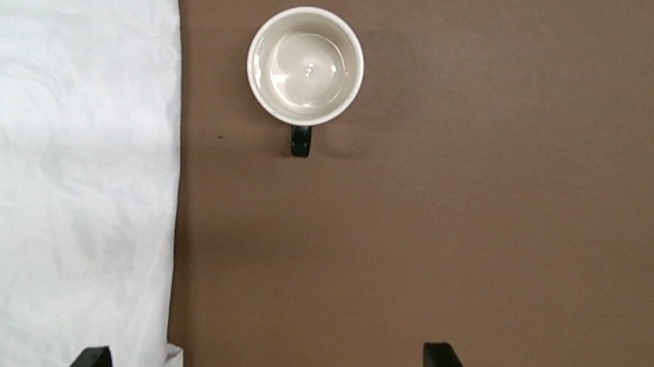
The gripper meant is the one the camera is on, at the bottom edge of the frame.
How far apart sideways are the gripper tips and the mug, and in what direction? right: 16 mm
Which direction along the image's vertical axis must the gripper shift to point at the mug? up
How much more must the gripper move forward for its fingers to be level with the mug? 359 mm
